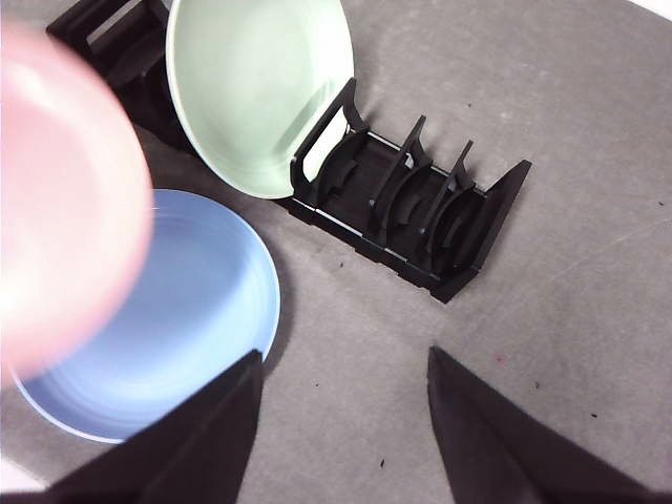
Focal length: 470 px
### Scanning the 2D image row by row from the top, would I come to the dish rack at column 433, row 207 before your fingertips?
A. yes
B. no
A. yes

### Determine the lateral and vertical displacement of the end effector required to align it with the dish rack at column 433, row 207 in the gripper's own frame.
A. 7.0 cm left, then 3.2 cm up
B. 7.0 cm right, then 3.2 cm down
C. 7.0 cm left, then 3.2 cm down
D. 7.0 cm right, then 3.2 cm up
B. 7.0 cm right, then 3.2 cm down

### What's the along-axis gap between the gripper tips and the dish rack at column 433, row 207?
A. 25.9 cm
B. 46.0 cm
A. 25.9 cm

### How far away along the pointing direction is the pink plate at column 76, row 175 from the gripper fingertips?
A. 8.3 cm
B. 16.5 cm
B. 16.5 cm

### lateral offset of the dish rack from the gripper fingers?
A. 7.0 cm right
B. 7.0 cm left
A. 7.0 cm right

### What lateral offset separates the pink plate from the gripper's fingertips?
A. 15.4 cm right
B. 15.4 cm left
B. 15.4 cm left

